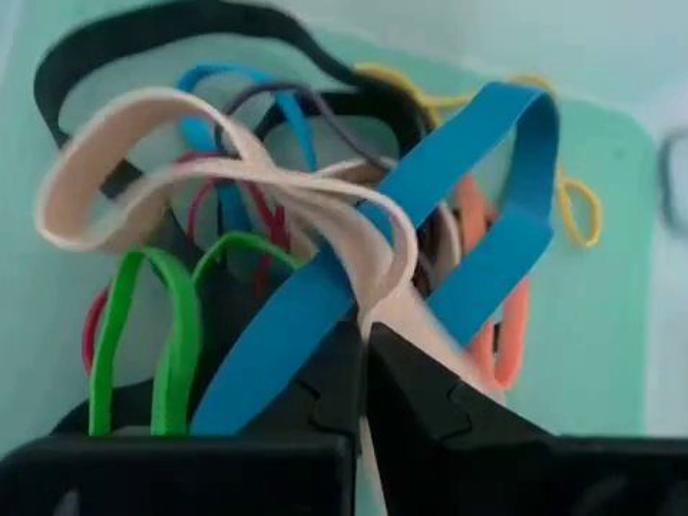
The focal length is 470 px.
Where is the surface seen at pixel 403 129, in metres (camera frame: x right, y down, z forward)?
(0.020, -0.044, 0.161)

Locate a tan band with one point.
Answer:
(211, 164)

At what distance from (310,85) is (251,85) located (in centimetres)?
2.1

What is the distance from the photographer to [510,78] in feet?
0.595

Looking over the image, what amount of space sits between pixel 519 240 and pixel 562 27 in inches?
4.40

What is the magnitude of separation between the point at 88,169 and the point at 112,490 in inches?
4.31

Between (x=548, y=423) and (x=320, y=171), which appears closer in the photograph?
(x=320, y=171)

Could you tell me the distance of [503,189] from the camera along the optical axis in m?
0.172

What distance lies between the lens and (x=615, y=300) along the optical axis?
179 millimetres

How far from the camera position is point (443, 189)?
0.124 metres

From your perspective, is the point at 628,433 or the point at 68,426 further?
the point at 628,433

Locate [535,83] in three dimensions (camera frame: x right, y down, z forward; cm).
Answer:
(7.3, -6.7, 18.3)

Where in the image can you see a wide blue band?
(420, 182)

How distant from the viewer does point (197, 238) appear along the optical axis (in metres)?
0.141

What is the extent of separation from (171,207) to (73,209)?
0.027 meters

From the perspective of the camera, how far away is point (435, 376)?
0.077 metres

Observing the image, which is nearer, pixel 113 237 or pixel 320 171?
pixel 113 237

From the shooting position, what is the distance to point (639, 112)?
19.4cm

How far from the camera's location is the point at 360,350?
0.292 ft
